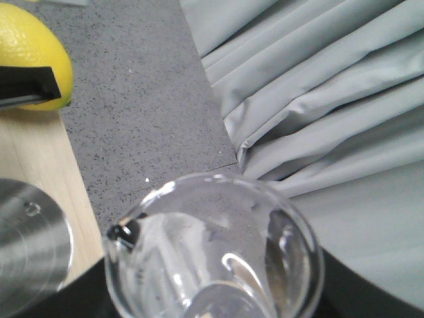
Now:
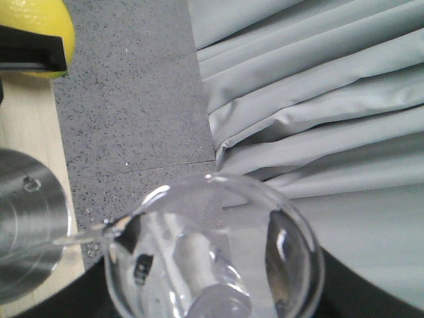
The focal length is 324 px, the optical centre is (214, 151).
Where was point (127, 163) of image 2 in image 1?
[147, 179]
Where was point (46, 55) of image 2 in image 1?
[39, 86]
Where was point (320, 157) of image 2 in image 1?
[344, 140]
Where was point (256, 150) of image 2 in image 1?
[276, 145]
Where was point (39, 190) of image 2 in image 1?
[40, 213]
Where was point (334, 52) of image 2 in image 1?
[338, 30]
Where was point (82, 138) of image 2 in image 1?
[99, 162]
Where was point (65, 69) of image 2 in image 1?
[60, 96]
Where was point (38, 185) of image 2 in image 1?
[38, 209]
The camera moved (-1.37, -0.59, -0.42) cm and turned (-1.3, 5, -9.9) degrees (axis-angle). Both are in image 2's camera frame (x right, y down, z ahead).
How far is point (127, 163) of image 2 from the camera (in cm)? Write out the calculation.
Same point in image 1: (147, 179)
Lens distortion: small
Without the rotation = (147, 179) rotated by (1.3, -5, 9.9) degrees = (114, 158)
Disparity in x = 114 - 127 = -13 px
Pixels from centre = 114 - 214 = -100 px
Depth = (focal length * move right - pixels from centre * move ahead) / disparity = (324 * (-1.37) - (-100) * (-0.42)) / (-13) = (-443.88 - 42) / (-13) = -485.88 / (-13) = 37.4 cm
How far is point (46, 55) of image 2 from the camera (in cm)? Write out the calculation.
Same point in image 1: (39, 86)
Lens distortion: small
Without the rotation = (39, 86) rotated by (1.3, -5, 9.9) degrees = (15, 41)
Disparity in x = 15 - 46 = -31 px
Pixels from centre = 15 - 214 = -199 px
Depth = (focal length * move right - pixels from centre * move ahead) / disparity = (324 * (-1.37) - (-199) * (-0.42)) / (-31) = (-443.88 - 83.58) / (-31) = -527.46 / (-31) = 17.0 cm
